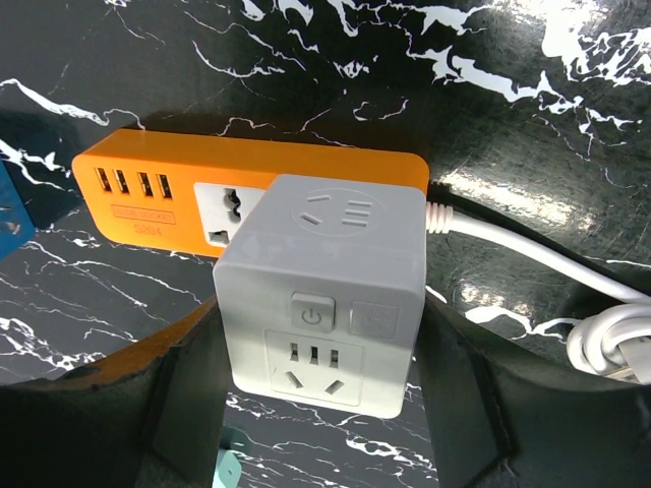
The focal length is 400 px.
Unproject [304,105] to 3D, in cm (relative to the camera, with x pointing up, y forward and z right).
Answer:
(6.1, 16.9, -1.1)

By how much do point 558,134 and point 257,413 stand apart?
11.62 inches

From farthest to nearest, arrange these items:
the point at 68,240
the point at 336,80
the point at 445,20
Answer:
the point at 68,240 > the point at 336,80 > the point at 445,20

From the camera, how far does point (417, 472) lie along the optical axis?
332mm

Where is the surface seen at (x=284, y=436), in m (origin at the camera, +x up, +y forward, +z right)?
(-0.165, 0.346, -0.040)

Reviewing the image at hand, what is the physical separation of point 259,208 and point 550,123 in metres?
0.116

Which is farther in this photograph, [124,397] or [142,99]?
[142,99]

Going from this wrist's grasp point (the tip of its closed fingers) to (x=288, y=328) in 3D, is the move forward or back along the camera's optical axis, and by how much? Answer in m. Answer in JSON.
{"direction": "back", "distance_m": 0.033}

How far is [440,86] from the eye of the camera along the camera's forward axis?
15.3 centimetres

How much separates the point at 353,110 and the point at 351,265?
0.279 ft

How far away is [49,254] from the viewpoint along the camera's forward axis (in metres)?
0.268

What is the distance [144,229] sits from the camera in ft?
0.617

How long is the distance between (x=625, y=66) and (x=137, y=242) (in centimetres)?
21.4

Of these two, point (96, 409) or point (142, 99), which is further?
point (142, 99)

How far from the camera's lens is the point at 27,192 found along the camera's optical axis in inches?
9.33

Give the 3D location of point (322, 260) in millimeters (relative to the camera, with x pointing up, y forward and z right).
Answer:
(-3, 109, -2)

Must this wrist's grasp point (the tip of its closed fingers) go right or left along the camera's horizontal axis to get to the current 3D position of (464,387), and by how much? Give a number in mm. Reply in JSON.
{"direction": "right", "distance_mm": 33}

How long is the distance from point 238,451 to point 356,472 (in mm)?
116

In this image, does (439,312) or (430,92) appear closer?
(439,312)

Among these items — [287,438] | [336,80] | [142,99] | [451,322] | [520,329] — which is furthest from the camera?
[287,438]

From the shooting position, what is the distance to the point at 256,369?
0.425 feet

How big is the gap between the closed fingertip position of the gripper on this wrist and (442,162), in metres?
0.079

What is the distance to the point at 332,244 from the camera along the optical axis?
4.53 inches

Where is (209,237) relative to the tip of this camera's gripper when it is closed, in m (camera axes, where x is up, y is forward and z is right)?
(0.024, 0.032, -0.053)

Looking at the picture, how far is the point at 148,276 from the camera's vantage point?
0.847 ft

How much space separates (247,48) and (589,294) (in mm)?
194

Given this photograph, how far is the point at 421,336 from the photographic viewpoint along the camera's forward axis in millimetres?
130
